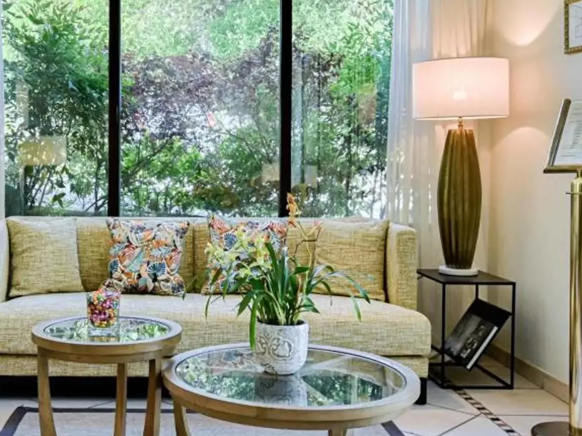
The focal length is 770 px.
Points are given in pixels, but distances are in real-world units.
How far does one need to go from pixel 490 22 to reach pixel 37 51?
9.11ft

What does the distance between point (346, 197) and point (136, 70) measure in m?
1.51

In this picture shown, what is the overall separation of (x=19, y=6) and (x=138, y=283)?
189 cm

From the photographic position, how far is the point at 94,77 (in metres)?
4.59

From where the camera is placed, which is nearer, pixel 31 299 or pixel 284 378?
pixel 284 378

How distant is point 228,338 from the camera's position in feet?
12.1

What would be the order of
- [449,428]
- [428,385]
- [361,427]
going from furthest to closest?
1. [428,385]
2. [449,428]
3. [361,427]

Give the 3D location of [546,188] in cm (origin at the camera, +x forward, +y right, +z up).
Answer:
(423, 128, 16)

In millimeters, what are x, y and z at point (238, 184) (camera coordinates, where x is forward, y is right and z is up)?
(4762, -335, 209)

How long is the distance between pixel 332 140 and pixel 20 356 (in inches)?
90.3

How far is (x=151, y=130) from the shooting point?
467 cm

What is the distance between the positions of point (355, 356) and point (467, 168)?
1.94 metres

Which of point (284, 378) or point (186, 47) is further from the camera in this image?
point (186, 47)

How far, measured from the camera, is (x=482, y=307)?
14.6 feet

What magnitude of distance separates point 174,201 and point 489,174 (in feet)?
6.30

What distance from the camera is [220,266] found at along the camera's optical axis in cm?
310

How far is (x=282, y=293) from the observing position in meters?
2.67

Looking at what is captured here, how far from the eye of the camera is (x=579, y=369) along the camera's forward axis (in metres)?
3.42

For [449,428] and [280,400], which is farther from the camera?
[449,428]

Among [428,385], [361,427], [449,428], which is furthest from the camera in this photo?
[428,385]

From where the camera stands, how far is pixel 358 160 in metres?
4.87

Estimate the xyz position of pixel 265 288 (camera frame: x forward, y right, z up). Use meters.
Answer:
(2.67, -0.10, -0.24)

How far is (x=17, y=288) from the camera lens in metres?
3.97
